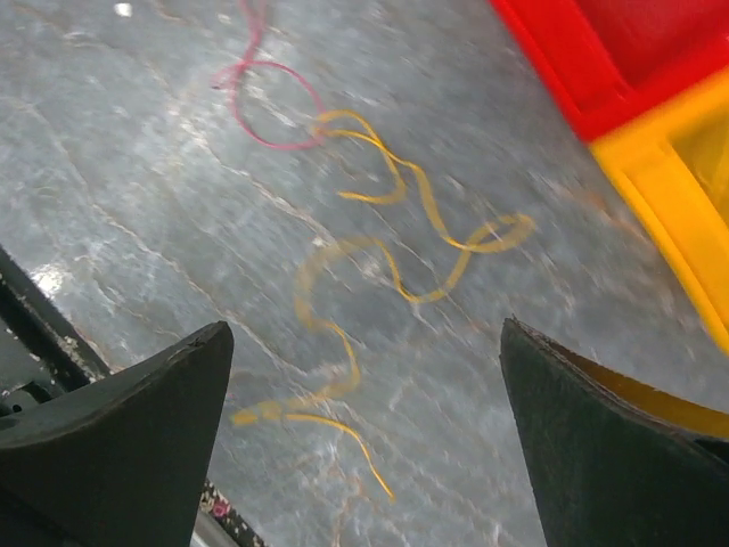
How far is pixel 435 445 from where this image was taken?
0.927ft

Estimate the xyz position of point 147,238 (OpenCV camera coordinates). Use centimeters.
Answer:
(-12.3, -2.0, 28.0)

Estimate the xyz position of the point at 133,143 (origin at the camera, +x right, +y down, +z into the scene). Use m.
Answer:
(-0.127, -0.072, 0.270)

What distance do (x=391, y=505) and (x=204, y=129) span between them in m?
0.241

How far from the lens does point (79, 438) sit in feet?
0.238

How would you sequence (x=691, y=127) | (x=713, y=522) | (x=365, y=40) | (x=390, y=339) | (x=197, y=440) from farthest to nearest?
1. (x=390, y=339)
2. (x=365, y=40)
3. (x=691, y=127)
4. (x=197, y=440)
5. (x=713, y=522)

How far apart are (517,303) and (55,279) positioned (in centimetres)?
26.8

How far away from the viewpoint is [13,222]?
0.288m

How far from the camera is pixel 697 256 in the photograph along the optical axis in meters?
0.211

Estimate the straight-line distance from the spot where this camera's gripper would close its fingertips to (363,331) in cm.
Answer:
12.6

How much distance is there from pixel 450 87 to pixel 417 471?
213mm

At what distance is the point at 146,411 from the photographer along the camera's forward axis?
0.307ft

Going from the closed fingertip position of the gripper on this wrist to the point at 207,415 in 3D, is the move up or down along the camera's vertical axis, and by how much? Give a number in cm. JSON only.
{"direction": "down", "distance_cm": 1.9}

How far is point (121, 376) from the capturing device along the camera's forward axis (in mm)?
100

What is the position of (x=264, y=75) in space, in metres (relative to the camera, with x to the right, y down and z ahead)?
(-0.052, -0.102, 0.255)

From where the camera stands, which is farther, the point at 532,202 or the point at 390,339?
the point at 390,339

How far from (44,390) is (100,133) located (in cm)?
16.3

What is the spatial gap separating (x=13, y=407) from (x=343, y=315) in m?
0.213

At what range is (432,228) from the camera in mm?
259

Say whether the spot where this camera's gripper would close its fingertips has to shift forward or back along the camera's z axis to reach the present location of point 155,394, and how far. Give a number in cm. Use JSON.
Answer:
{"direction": "back", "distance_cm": 5.1}

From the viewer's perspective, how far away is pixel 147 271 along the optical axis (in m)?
0.284

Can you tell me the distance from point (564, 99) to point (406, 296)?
0.402ft

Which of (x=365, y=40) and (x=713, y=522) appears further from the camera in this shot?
(x=365, y=40)

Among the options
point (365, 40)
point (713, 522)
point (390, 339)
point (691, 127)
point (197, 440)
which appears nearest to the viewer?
point (713, 522)

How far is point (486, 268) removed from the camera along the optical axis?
260mm

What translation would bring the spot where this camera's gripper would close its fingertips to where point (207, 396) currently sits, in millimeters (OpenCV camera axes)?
(-41, 14, -21)
